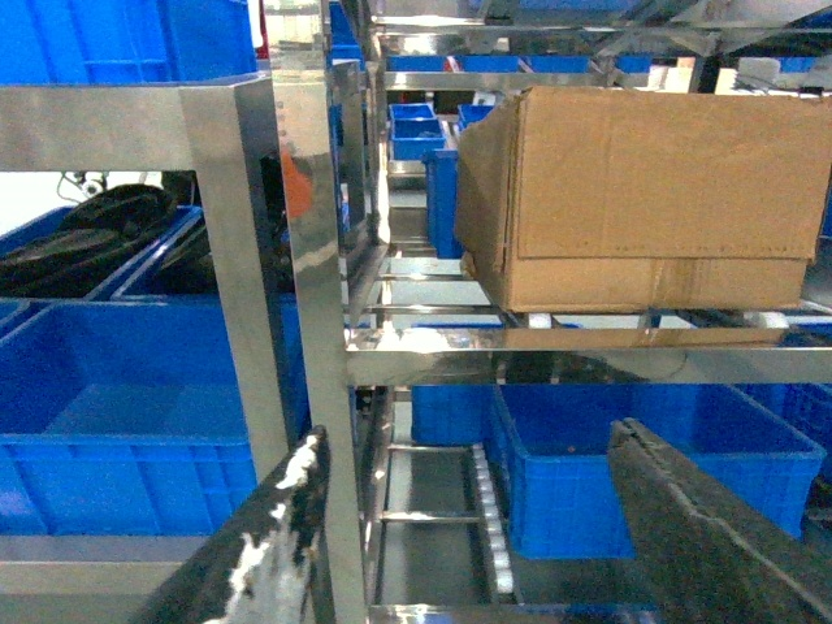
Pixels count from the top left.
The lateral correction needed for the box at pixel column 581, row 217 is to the right.
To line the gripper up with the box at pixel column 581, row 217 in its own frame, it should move 13.0 centimeters right and 8.8 centimeters down.
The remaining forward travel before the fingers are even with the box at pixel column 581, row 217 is 38.1 centimeters.
